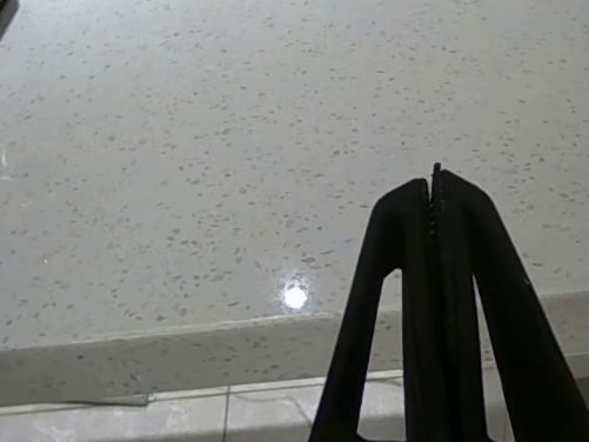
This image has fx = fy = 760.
**Are the camera and the spot at (51, 352) separated by more than 58 cm?**
no

**Depth ordering question: the spot at (40, 315) in front of the spot at (1, 213) relative to the camera?**
yes

**Tell me whether the spot at (8, 218) is closer to the camera than the spot at (113, 292).**
no

**For this image, determine the depth of the spot at (403, 96). Reply in plain English.**
Estimated at 39.5 cm.

**Depth reading at the spot at (176, 192)? Reply in plain English.**
Depth: 36.5 cm.

**Checking: how far is the spot at (1, 213) from the spot at (51, 352)? Reply in plain English.**
Approximately 10.3 cm.

